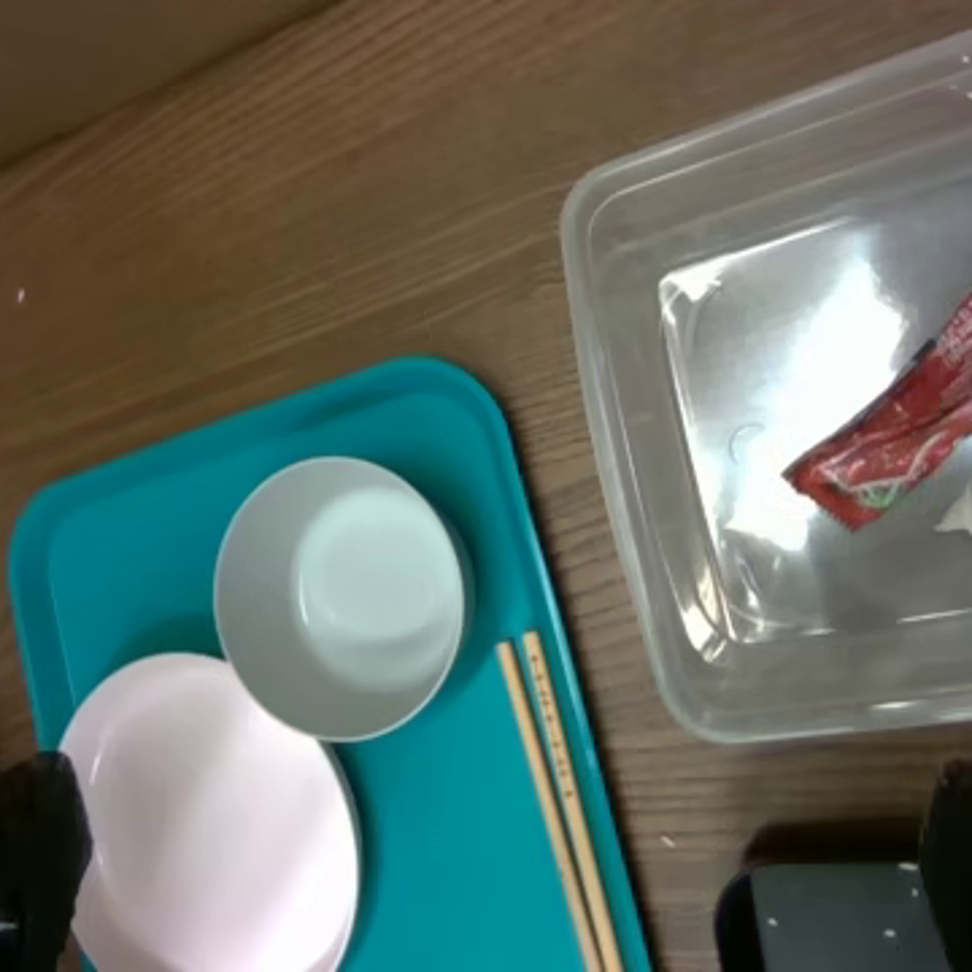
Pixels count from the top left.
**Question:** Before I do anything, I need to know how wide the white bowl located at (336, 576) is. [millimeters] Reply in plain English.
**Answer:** My estimate is 119 mm.

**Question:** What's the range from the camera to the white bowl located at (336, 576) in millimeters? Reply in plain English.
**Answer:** Its depth is about 418 mm.

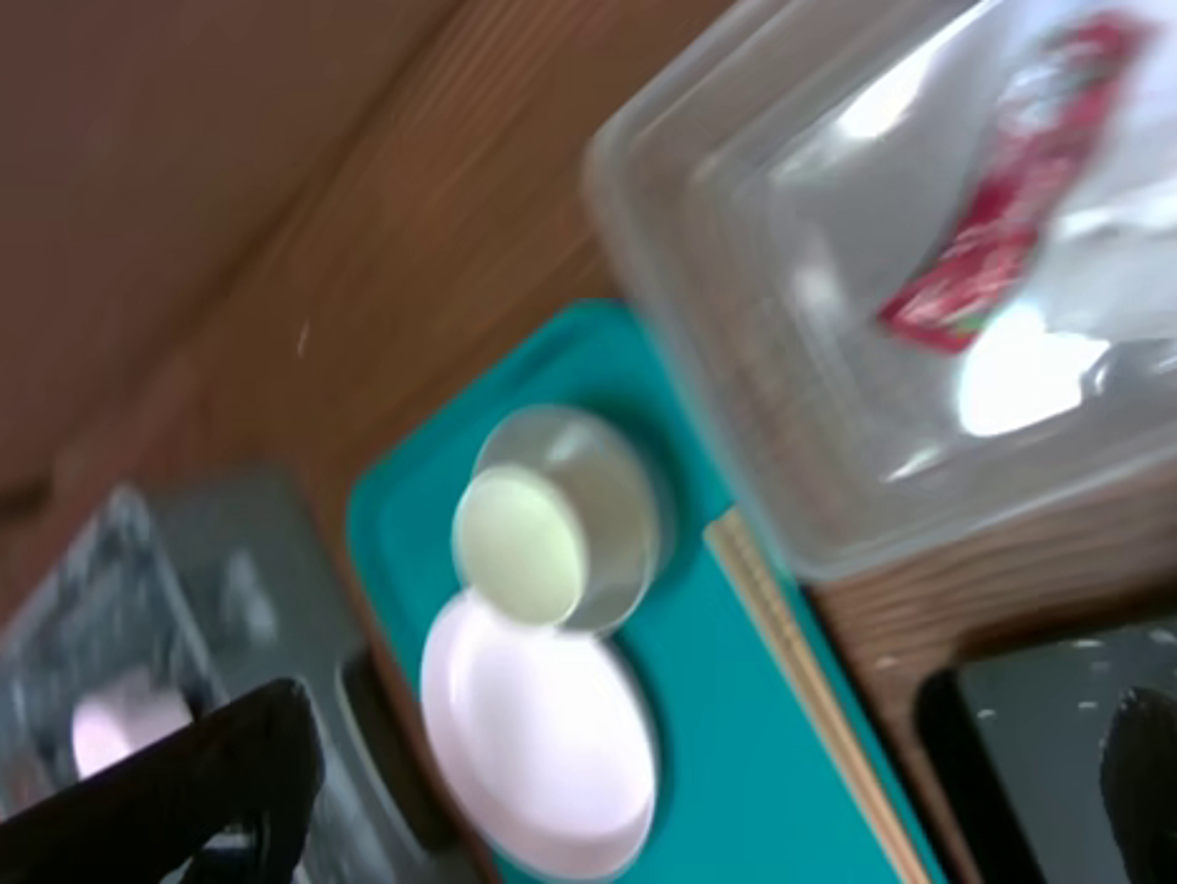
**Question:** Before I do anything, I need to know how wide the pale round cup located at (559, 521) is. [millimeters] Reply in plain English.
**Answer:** My estimate is 96 mm.

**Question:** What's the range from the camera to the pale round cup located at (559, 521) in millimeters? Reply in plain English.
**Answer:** Its depth is about 360 mm.

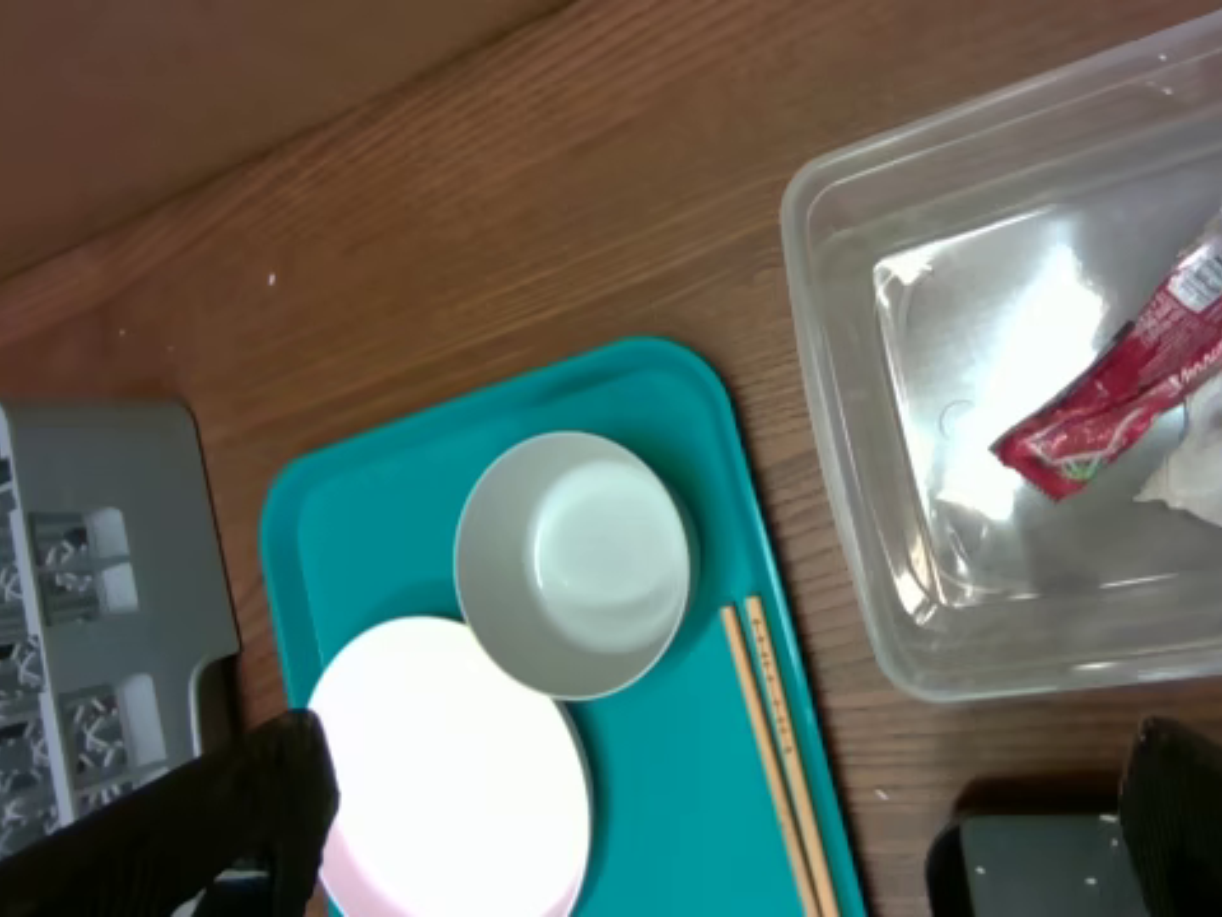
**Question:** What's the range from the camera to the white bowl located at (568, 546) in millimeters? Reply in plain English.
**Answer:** Its depth is about 418 mm.

